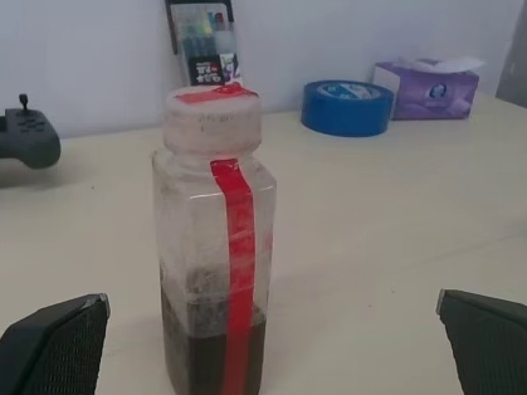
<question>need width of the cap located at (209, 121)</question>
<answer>1.4 inches</answer>
